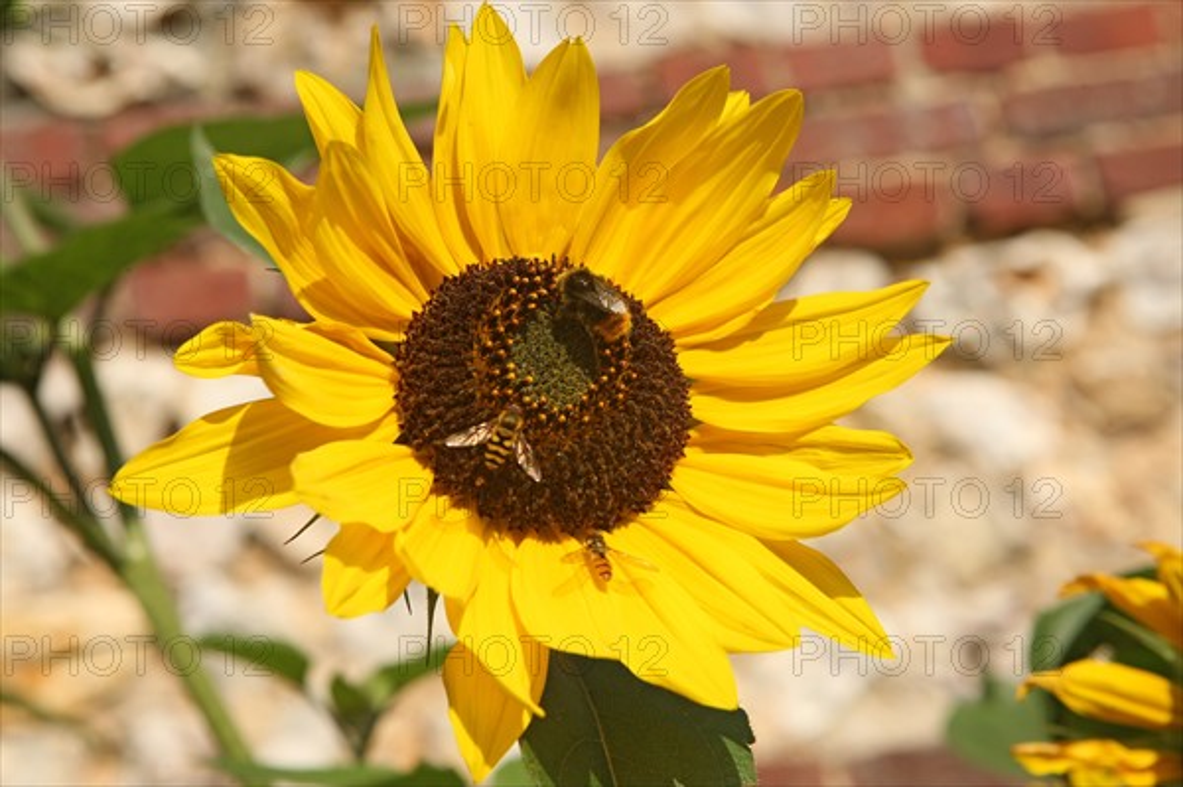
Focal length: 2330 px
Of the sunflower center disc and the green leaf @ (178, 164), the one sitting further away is the green leaf.
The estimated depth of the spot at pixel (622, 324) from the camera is 427 millimetres.
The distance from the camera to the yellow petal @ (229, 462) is 400 millimetres.
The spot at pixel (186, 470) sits 399 millimetres from the camera.
